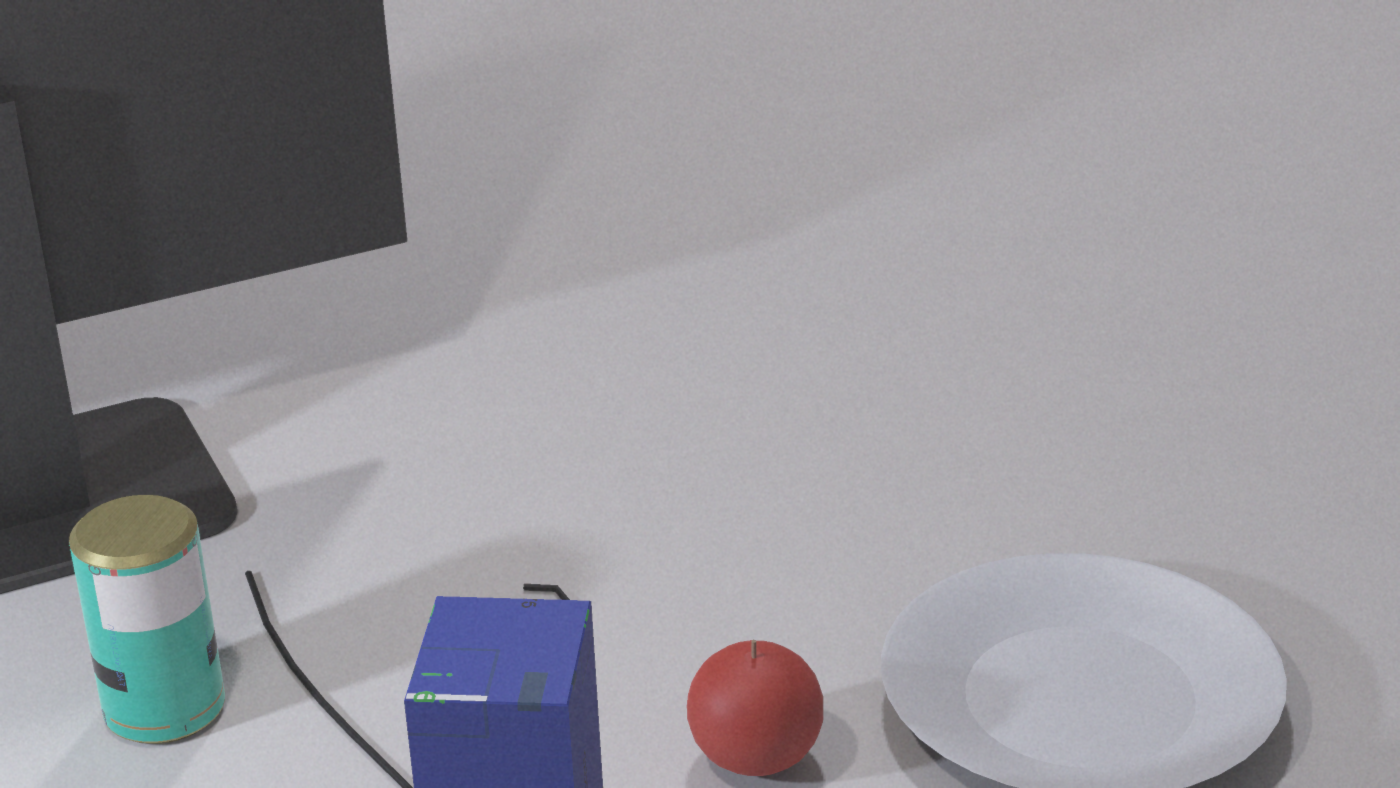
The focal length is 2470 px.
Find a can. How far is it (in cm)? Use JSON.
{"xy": [148, 618], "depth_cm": 128.0}
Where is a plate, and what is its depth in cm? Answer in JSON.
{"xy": [1083, 674], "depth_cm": 134.8}
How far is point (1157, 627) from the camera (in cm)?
137.6
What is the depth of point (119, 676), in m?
1.301
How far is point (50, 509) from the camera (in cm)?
149.9
